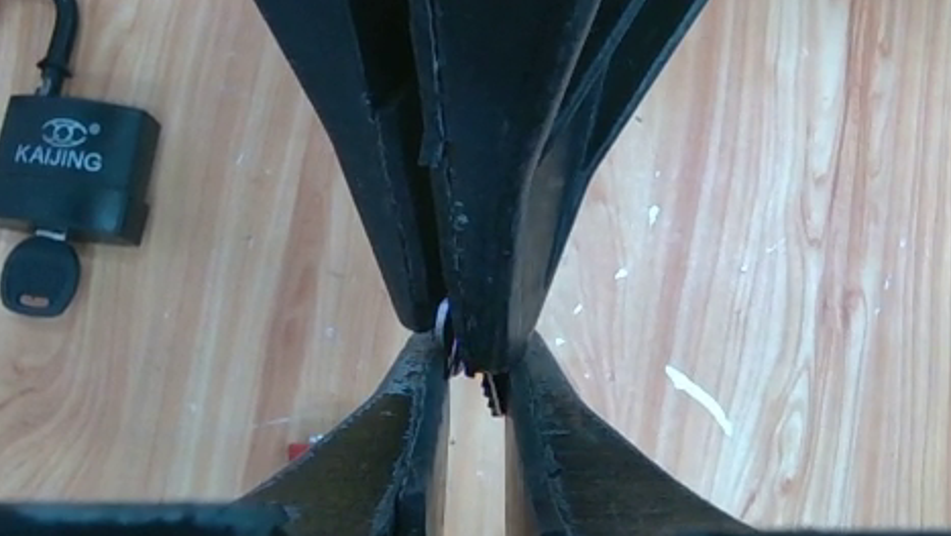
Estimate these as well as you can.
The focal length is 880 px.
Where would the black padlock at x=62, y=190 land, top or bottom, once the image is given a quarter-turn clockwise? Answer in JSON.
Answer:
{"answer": "top"}
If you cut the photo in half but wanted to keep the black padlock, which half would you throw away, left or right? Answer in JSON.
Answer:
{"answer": "right"}
